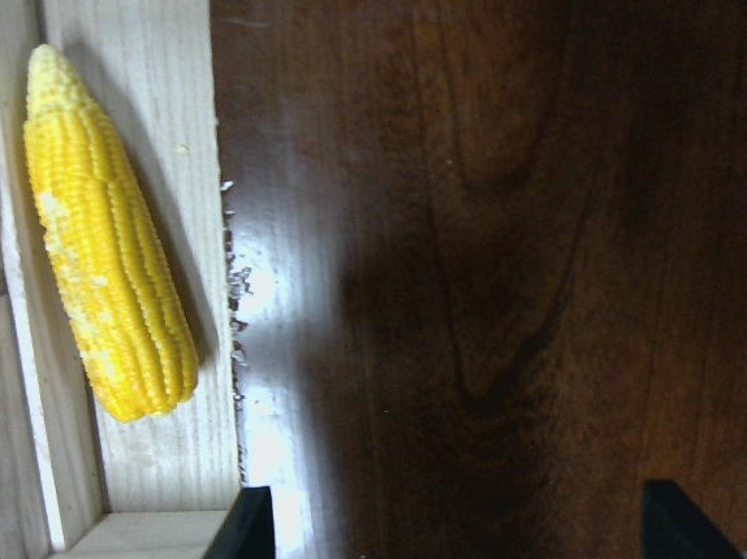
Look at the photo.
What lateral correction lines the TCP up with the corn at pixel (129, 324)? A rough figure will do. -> left 12cm
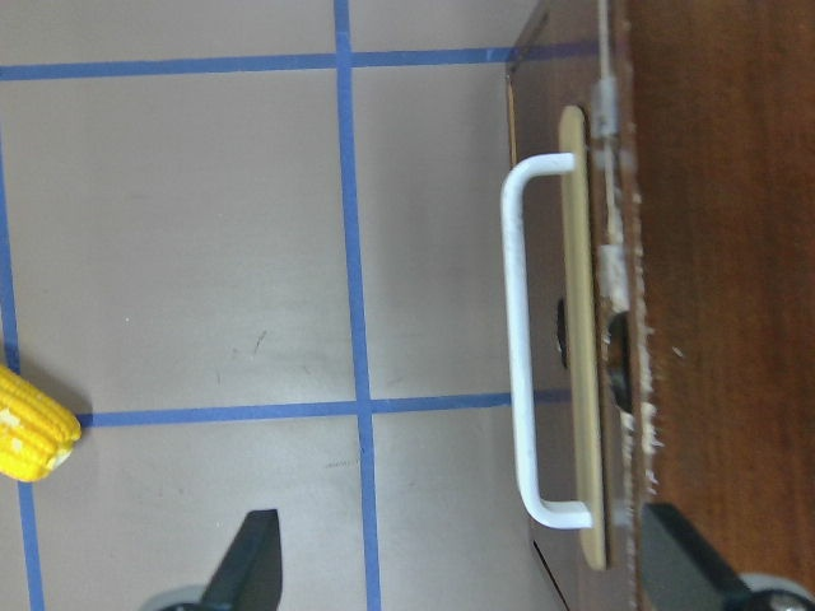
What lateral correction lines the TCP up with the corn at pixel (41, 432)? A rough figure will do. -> left 26cm
